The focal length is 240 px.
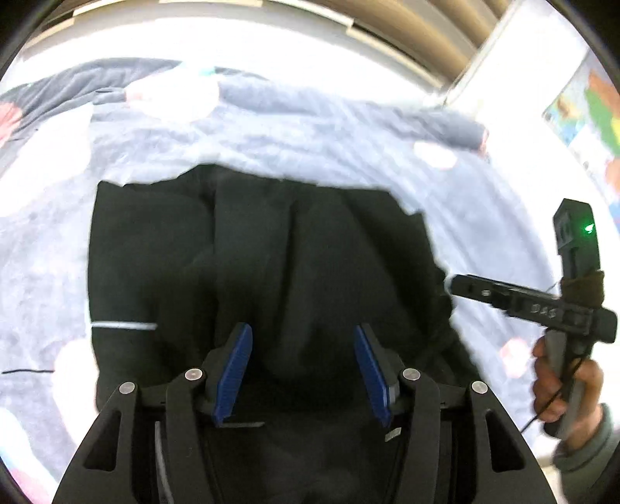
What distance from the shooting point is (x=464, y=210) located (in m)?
0.492

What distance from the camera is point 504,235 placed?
18.07 inches

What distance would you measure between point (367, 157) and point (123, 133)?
1.628 feet

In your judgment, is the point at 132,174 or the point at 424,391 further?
the point at 132,174

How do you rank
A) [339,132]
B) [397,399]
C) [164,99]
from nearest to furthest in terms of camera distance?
[397,399]
[164,99]
[339,132]

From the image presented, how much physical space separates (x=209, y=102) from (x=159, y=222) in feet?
1.093

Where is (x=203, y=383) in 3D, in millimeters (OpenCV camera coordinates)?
(-37, 43, 73)

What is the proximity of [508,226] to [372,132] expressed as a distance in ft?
1.464

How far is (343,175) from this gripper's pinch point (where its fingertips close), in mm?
369

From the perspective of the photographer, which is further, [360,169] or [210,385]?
[360,169]

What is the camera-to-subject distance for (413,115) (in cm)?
62.6

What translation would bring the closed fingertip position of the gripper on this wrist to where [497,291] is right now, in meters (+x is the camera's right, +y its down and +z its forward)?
(0.203, -0.005, 0.062)

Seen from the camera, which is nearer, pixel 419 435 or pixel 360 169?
pixel 419 435

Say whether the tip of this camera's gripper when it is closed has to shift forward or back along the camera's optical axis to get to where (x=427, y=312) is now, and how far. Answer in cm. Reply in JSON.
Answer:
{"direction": "forward", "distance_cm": 7.4}

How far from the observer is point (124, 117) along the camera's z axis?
0.289 meters

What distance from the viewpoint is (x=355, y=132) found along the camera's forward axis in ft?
1.712

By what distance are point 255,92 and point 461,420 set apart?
60.3cm

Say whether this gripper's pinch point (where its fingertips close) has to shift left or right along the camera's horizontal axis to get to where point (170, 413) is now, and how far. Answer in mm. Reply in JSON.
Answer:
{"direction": "left", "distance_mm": 42}

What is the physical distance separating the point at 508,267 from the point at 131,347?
707 millimetres

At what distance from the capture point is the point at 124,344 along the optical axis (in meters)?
0.157

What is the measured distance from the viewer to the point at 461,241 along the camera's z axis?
466 mm

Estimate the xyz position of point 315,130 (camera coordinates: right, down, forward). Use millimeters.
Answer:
(21, -292, 472)

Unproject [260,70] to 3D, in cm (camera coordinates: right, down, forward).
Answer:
(-12.4, -52.9, 49.4)

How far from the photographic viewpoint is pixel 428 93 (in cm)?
66.1

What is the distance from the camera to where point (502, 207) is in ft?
1.578

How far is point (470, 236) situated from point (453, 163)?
9.58 inches

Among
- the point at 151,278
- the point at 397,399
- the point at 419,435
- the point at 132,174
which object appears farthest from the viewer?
the point at 132,174
